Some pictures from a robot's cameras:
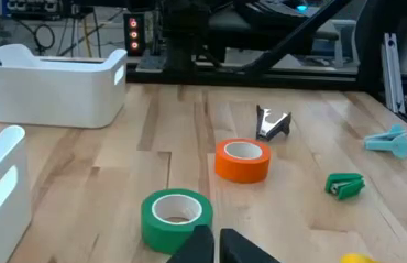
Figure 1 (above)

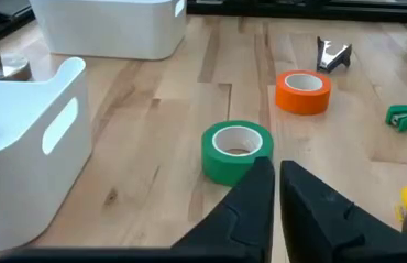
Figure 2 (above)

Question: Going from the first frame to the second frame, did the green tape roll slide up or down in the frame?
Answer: up

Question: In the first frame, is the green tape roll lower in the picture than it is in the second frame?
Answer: yes

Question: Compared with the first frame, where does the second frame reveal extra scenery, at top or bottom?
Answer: bottom

